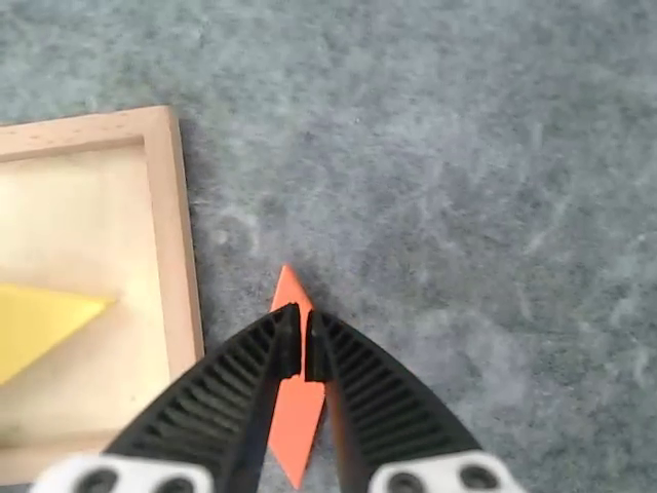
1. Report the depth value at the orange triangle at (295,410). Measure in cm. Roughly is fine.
16
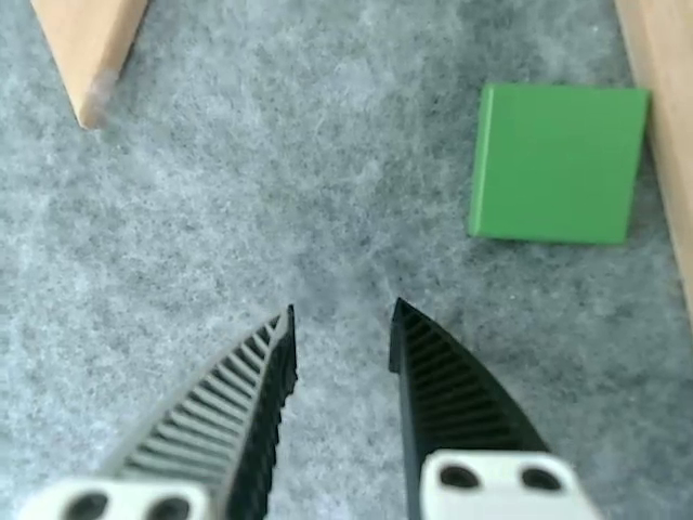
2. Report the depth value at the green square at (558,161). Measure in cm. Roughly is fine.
11
